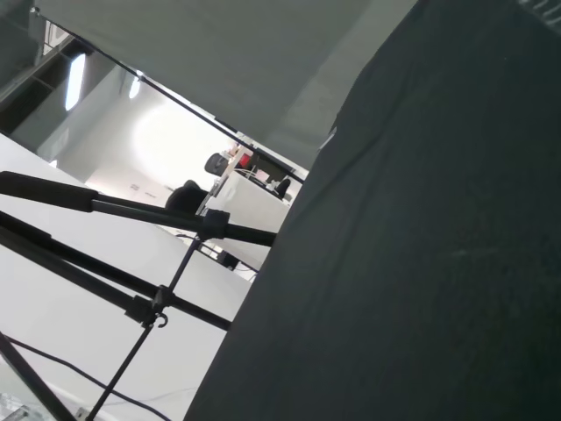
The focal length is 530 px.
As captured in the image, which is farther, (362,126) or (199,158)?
(199,158)

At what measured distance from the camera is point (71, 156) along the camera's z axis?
660.3cm

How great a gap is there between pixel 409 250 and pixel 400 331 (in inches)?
2.15

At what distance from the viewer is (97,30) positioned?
1.99 metres

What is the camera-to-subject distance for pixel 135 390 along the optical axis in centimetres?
159.0

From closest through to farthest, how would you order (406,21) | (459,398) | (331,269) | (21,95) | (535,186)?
(459,398)
(535,186)
(331,269)
(406,21)
(21,95)

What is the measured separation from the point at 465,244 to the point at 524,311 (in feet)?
0.20

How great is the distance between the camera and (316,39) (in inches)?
71.39

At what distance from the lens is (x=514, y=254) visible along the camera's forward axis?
0.19 meters

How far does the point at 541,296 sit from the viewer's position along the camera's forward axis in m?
0.17

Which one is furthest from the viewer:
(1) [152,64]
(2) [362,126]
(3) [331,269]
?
(1) [152,64]

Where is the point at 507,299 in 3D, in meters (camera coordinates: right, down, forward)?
(0.076, 0.030, 0.183)

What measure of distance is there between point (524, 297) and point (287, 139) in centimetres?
209.9

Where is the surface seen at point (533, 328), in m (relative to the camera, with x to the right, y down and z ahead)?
(0.076, 0.035, 0.163)

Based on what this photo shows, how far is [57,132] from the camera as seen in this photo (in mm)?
6564

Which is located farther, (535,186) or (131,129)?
(131,129)

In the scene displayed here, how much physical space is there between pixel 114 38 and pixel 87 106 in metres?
5.03

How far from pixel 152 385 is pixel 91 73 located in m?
5.88

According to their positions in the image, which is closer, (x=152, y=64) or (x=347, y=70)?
(x=347, y=70)

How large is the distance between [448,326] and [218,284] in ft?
7.39

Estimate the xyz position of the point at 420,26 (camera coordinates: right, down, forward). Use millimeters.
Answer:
(153, -206, 601)

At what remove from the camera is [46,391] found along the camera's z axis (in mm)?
669

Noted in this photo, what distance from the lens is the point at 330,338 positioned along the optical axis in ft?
1.00
